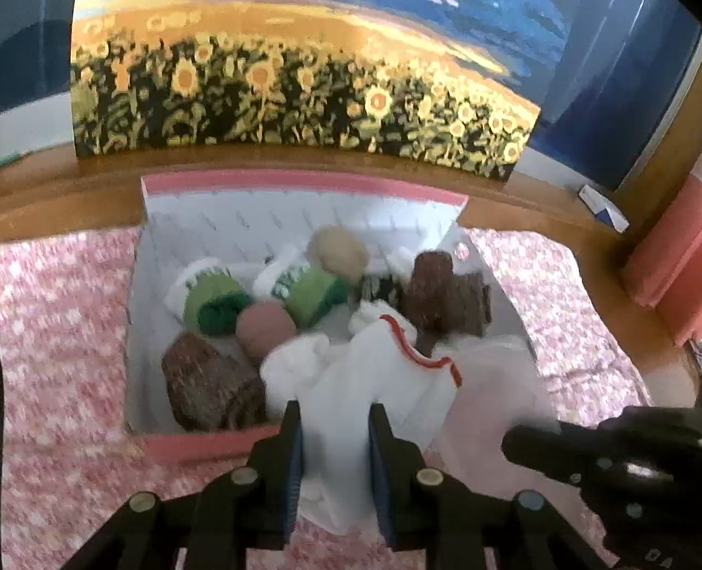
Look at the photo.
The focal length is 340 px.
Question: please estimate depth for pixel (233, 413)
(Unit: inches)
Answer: Roughly 5.5 inches.

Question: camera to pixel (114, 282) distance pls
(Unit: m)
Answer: Maybe 0.225 metres.

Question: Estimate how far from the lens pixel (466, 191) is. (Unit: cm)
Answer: Pixel (466, 191) sits about 35.3 centimetres away.

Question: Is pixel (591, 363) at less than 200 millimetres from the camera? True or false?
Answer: False

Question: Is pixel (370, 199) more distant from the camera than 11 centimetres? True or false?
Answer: True

